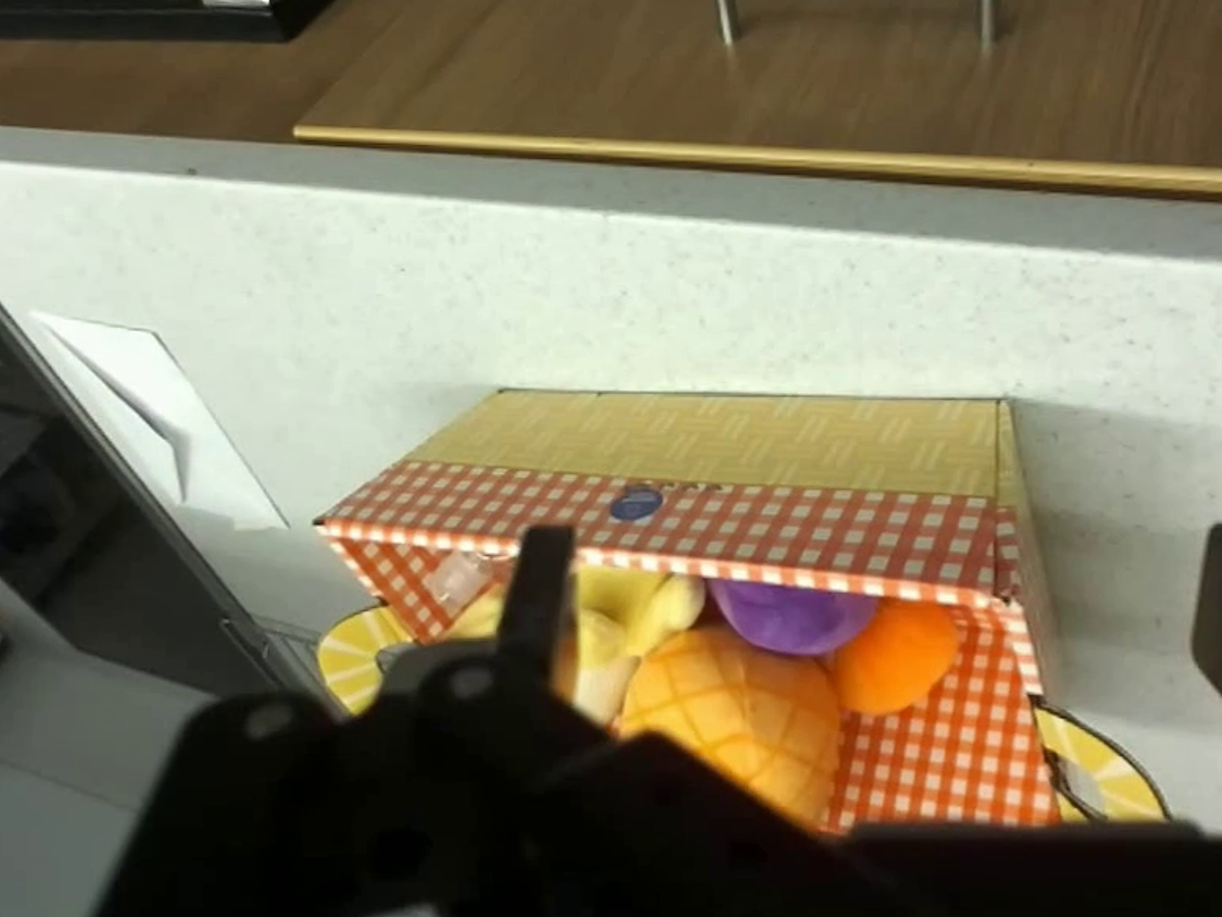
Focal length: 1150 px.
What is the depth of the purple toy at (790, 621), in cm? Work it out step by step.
Actual size ≈ 5.2 cm
Edge pixels: (718, 612), (862, 630)
Size in pixels = √((862 − 718)² + (630 − 612)²) = 145 px
Depth = focal length × actual size / size in pixels = 1150 × 5.2 / 145 = 41.2 cm
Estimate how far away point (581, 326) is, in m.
0.452
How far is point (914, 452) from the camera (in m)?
0.380
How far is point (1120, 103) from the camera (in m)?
0.387
